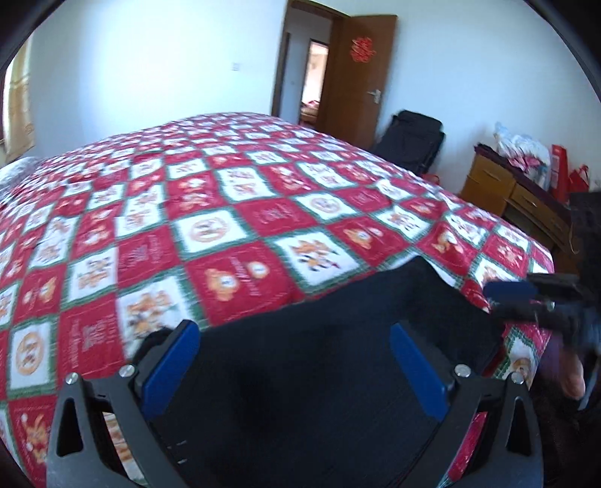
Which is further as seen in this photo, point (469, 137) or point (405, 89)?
point (405, 89)

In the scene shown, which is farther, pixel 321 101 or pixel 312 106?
pixel 312 106

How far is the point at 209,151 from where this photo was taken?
51.2cm

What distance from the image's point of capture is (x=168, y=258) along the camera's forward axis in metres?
0.233

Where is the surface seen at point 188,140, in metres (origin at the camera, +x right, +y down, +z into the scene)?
(-0.350, -0.385, 0.638)

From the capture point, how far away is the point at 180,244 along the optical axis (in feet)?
0.834

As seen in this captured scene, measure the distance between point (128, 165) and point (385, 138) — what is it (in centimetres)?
224.9

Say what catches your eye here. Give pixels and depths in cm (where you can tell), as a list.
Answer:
- black bag (413, 139): 173.1 cm
- wooden dresser (526, 199)
- open door (361, 83): 193.2 cm
- red patchwork quilt (240, 270): 23.0 cm
- black pants (319, 375)

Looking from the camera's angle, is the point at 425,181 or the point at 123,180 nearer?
the point at 123,180

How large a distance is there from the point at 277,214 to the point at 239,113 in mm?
1205

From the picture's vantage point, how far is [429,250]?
11.46 inches

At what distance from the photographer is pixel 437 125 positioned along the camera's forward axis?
5.070ft

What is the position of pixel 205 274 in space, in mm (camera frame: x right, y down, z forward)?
(-89, 18, 221)

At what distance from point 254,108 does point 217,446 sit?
102.24 inches

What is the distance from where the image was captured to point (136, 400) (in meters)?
0.050

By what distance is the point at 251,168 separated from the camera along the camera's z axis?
456 mm

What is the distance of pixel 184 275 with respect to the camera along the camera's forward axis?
0.714 feet

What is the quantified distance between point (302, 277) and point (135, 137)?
1045 mm
